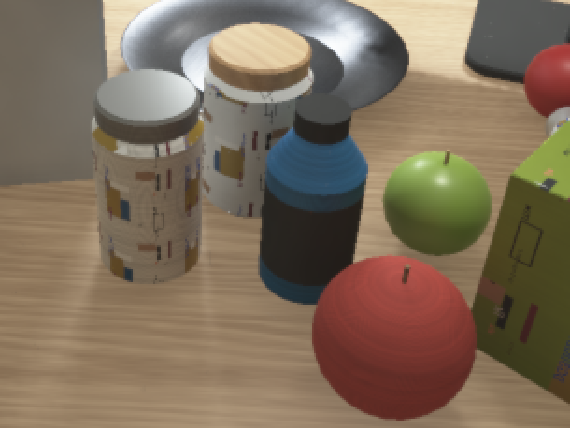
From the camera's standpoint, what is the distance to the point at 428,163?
0.494 meters

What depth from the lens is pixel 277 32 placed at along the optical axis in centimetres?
49.7

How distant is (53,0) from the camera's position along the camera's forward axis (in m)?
0.462

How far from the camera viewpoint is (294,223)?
44.2cm

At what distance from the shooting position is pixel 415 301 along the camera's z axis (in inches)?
15.17

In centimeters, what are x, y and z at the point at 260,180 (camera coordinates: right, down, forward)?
(-1.5, -2.1, 50.7)

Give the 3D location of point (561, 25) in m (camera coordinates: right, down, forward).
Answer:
(0.260, -0.179, 0.769)

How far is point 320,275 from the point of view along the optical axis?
1.525 feet

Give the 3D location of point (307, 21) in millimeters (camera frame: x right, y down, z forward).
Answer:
(21, -179, 742)

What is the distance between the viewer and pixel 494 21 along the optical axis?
0.766 metres

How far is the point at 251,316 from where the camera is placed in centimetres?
46.8

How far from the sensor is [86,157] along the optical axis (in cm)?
53.9
